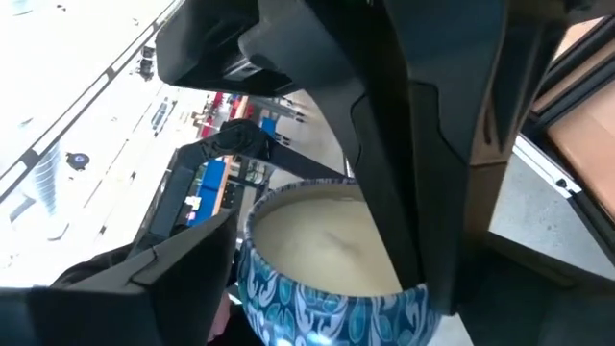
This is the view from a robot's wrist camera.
Lateral shift needed to align the end effector with the blue-and-white patterned bowl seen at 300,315 (m)?
Answer:
From here, 0.012m left.
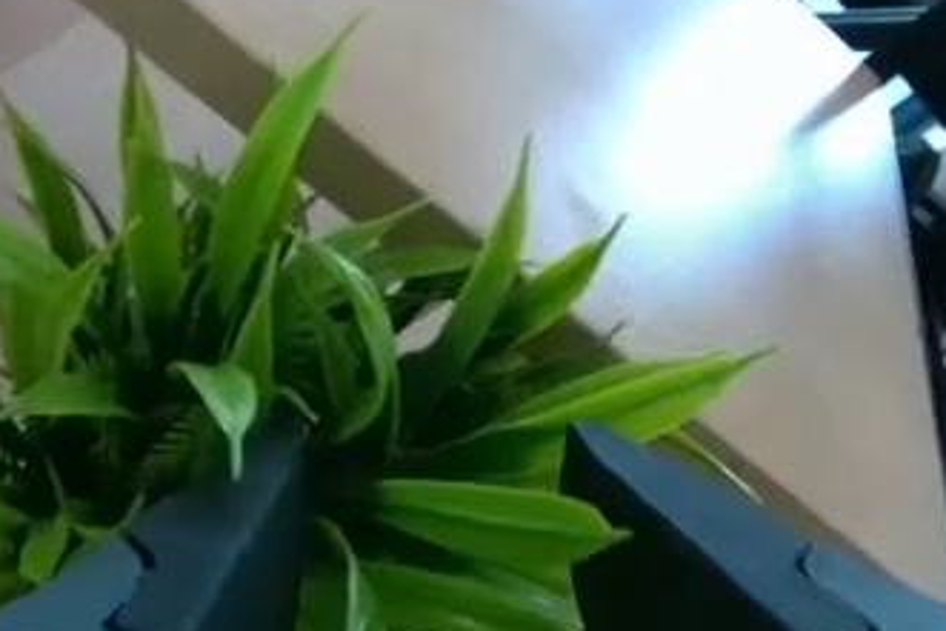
Lateral shift needed to align the end effector with the green plant (m)?
Answer:
From here, 0.029m left.
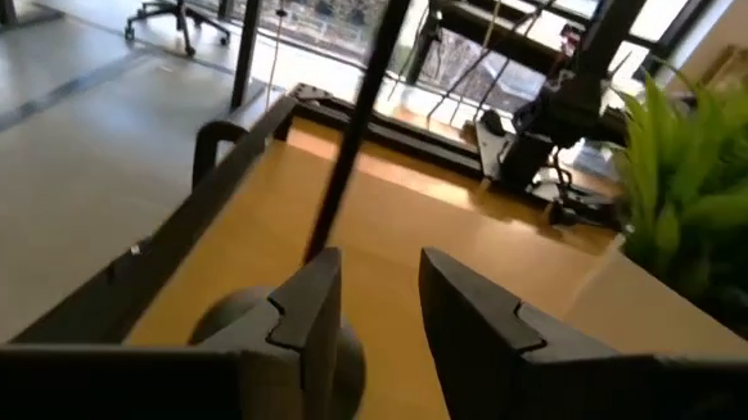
Lateral shift needed to align the end effector with the green plant seen at 684,158 (m)?
Answer:
From here, 0.118m right.
